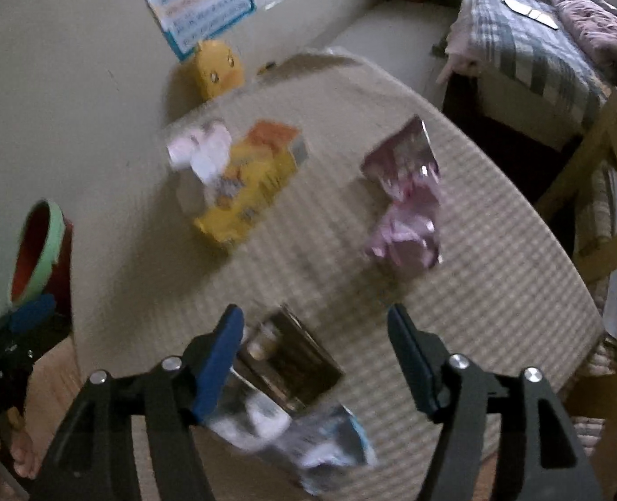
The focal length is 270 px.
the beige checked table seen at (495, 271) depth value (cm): 18.9
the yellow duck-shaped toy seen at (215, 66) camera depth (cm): 64.7
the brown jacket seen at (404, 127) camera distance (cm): No brown jacket visible
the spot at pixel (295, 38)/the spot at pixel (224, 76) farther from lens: spot at pixel (295, 38)
